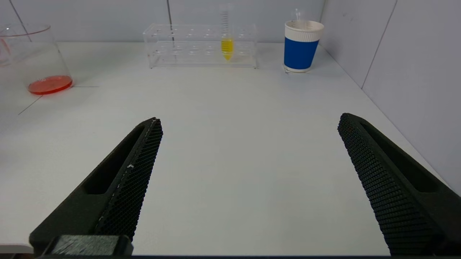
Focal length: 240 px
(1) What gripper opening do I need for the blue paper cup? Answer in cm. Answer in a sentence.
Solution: Width-wise, the blue paper cup comes in at 6.3 centimetres.
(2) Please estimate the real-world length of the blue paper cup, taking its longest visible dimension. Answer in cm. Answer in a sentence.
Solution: Taking its longest dimension, the blue paper cup measures about 11.0 centimetres.
